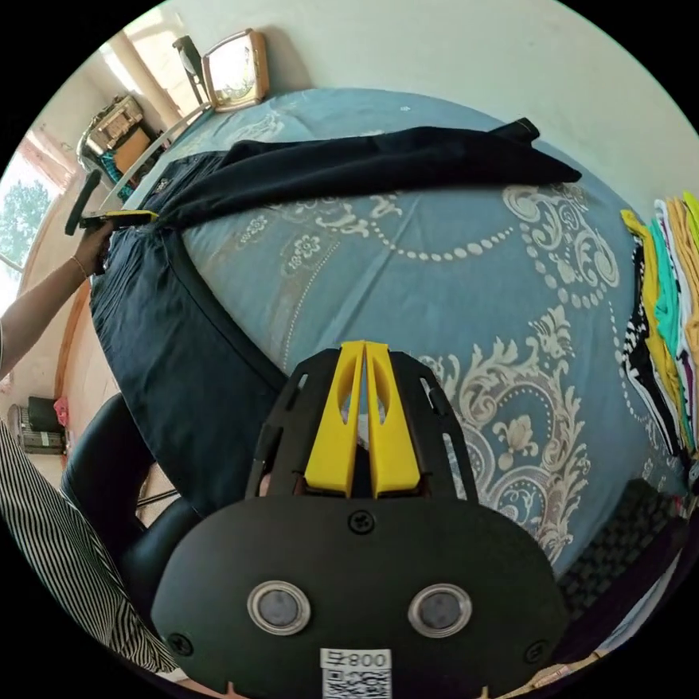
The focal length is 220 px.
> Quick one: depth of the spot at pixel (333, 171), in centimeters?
About 35.0 cm.
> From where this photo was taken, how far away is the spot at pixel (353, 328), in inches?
About 11.9 in.
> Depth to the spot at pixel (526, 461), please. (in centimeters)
About 21.8 cm.
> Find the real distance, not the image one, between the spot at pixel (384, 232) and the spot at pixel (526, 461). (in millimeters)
About 400 mm.
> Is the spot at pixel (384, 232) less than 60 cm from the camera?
Yep.
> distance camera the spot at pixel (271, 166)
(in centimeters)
About 38.5 cm.
